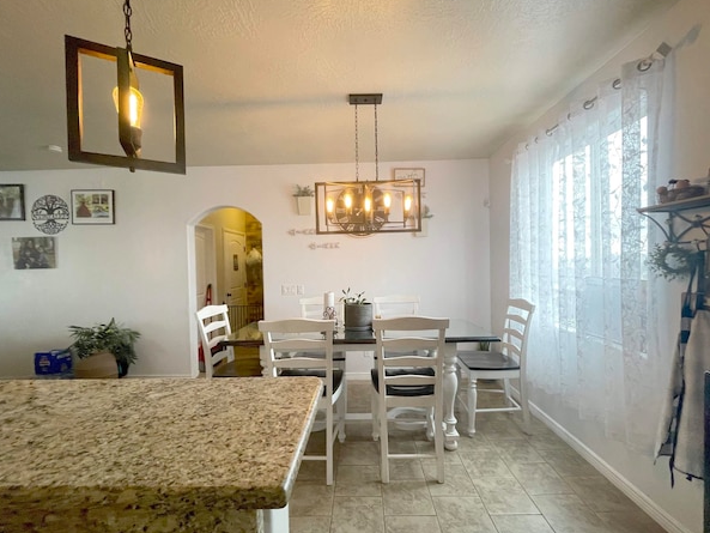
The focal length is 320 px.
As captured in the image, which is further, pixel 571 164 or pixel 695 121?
pixel 571 164

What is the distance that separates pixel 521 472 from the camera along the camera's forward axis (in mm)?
2053

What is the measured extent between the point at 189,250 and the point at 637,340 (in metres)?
4.19

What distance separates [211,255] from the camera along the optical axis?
4.92 m

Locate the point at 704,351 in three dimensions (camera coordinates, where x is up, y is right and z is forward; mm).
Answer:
(-342, 1405, 1273)

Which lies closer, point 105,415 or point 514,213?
point 105,415

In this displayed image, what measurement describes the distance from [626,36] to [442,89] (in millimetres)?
997

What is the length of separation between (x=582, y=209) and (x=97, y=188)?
16.1 feet

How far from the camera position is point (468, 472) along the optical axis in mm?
2065

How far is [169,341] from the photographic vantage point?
12.7ft

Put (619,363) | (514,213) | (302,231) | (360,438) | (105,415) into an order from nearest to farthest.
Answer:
1. (105,415)
2. (619,363)
3. (360,438)
4. (514,213)
5. (302,231)

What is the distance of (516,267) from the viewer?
9.84 ft

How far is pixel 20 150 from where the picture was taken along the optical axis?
3194 mm

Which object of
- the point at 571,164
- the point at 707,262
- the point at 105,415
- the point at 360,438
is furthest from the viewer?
the point at 360,438

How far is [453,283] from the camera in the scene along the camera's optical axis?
3.86 metres

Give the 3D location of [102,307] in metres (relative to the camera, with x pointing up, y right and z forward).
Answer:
(-0.49, -3.06, 3.87)

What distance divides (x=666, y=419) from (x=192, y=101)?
3283mm

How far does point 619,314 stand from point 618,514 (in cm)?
107

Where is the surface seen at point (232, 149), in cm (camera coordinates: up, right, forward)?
(120, -125, 328)

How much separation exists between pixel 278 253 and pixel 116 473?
3.44 meters

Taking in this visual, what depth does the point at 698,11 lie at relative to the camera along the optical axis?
142cm

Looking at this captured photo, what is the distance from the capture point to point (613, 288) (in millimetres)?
1777

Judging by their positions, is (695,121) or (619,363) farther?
(619,363)
